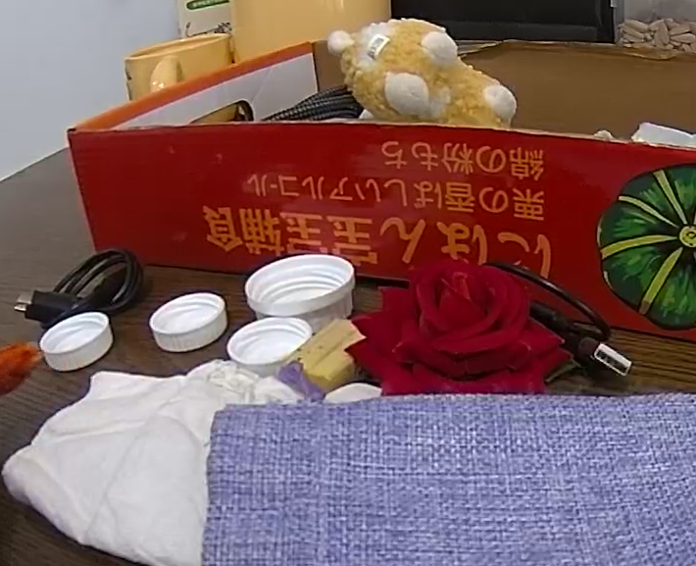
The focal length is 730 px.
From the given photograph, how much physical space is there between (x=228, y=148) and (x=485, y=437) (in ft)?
0.55

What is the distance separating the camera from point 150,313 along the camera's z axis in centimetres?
30.8

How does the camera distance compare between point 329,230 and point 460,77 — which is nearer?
point 329,230

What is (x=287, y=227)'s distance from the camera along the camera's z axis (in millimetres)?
297

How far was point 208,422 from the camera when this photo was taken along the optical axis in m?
0.21

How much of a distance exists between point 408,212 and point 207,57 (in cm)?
40.3

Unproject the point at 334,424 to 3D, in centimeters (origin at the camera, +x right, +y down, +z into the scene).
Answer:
(-0.4, 3.6, 18.4)

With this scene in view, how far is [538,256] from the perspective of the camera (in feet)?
0.81

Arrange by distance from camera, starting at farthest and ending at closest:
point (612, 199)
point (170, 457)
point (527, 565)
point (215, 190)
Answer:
point (215, 190), point (612, 199), point (170, 457), point (527, 565)

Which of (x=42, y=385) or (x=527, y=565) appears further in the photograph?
(x=42, y=385)

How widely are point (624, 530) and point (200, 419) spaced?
0.12 meters

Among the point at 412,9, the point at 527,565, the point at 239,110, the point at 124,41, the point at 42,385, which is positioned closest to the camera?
the point at 527,565

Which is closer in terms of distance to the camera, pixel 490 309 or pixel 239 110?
pixel 490 309

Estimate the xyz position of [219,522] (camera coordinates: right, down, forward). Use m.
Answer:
(-0.032, 0.055, 0.166)

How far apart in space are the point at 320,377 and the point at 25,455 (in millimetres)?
99

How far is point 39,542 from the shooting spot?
0.624 ft

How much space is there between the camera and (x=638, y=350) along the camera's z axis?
0.23 m

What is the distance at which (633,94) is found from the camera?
413mm

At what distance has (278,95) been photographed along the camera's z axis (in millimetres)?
488

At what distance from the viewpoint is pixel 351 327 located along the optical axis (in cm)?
24.5

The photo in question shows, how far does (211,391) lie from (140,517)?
0.05m

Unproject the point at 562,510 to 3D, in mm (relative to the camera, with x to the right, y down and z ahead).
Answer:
(51, 55, 165)

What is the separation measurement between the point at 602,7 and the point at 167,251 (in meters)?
0.44
